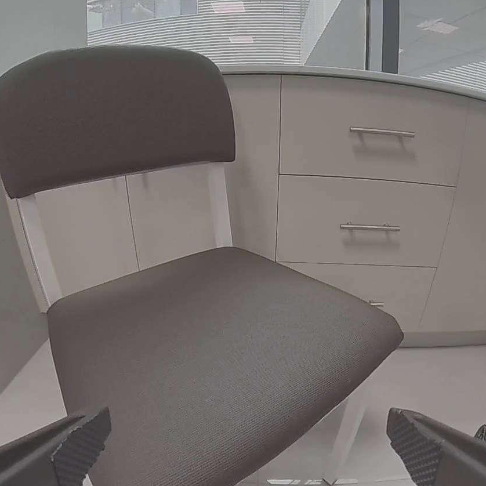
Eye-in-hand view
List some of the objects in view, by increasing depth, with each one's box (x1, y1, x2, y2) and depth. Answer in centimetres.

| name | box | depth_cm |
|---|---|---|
| beige drawer cabinet | [280, 76, 467, 186] | 61.7 |
| beige drawer cabinet | [277, 175, 455, 266] | 71.7 |
| beige drawer cabinet | [286, 263, 434, 332] | 78.8 |

